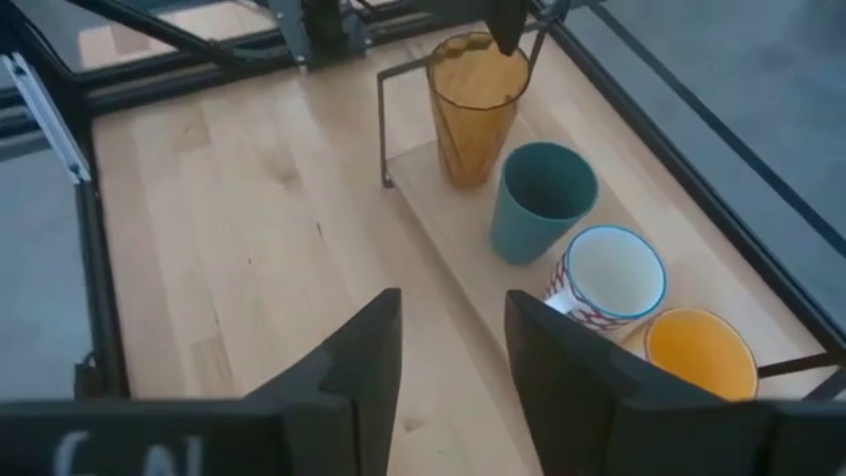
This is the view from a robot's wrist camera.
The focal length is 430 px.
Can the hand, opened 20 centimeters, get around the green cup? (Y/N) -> Y.
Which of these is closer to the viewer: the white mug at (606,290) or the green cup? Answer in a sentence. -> Out of the white mug at (606,290) and the green cup, closest to the camera is the white mug.
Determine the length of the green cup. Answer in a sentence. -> Taking its longest dimension, the green cup measures about 12.1 centimeters.
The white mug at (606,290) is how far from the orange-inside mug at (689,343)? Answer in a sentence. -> The actual distance between the orange-inside mug at (689,343) and the white mug at (606,290) is close to 9.9 centimeters.
